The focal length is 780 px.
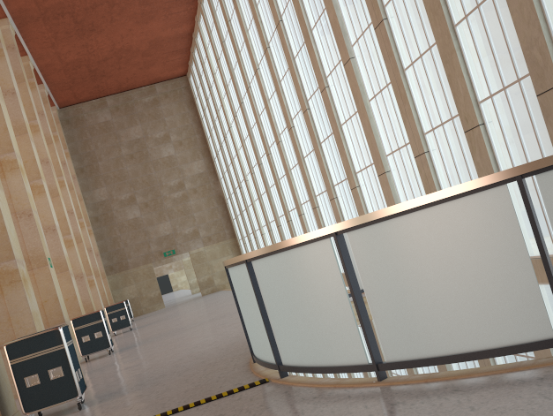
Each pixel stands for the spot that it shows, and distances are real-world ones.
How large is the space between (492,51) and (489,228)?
8877 millimetres

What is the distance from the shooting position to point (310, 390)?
9.10m

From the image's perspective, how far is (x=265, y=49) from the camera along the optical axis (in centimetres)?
3327

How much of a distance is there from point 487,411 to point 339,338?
2889 millimetres

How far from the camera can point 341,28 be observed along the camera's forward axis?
2308cm

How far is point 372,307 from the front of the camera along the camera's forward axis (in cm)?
823

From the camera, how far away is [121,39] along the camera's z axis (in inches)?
1951

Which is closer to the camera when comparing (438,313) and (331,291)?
(438,313)

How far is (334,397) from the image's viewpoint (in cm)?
833

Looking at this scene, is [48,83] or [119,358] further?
[48,83]

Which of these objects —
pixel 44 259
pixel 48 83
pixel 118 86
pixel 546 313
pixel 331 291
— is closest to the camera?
pixel 546 313

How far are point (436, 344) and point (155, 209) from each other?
55.2 meters

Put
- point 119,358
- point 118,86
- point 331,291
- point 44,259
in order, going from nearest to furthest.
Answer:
point 331,291, point 119,358, point 44,259, point 118,86

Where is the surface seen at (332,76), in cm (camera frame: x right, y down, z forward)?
(182, -429, 2566)

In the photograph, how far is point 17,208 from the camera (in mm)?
27104

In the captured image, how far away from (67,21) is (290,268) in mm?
38117

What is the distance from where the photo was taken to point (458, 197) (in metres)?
7.27

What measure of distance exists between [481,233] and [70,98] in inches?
2195

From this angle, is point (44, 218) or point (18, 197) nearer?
point (18, 197)

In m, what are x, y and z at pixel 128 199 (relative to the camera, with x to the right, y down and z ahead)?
(-11.68, -0.69, 61.52)

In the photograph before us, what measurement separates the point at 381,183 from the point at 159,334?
1091cm

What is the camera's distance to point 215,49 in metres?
46.1

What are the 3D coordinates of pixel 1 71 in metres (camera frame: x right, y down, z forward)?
(-11.93, -5.88, 33.99)
